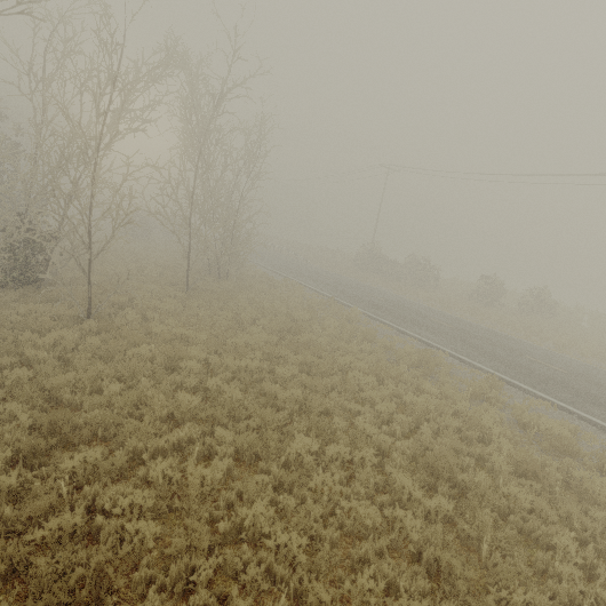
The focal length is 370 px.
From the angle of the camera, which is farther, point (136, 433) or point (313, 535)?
point (136, 433)

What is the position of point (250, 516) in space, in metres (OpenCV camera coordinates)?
(-0.75, 3.14, 5.65)

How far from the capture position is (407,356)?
1373cm

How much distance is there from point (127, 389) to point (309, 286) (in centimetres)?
1780

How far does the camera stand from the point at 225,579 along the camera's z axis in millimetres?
5215

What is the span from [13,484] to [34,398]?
2.74 m

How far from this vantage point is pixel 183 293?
696 inches

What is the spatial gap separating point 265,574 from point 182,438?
3213 mm

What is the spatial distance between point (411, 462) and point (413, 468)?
1.69 ft

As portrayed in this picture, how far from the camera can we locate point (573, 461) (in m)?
8.92

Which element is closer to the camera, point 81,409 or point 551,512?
point 551,512

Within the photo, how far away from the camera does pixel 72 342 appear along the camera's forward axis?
440 inches

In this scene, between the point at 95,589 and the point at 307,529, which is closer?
the point at 95,589

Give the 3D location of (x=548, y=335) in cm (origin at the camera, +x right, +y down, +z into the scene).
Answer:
(1467, 192, 2118)

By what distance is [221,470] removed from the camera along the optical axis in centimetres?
724

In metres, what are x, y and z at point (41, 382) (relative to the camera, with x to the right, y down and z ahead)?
(-6.01, 1.81, 8.93)

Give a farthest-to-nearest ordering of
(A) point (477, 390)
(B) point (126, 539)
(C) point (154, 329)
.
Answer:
1. (C) point (154, 329)
2. (A) point (477, 390)
3. (B) point (126, 539)

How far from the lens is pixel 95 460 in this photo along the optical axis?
6.90 meters

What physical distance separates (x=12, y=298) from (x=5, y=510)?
435 inches

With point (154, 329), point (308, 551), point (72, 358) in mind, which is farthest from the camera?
point (154, 329)

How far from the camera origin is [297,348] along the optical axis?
13.3 meters
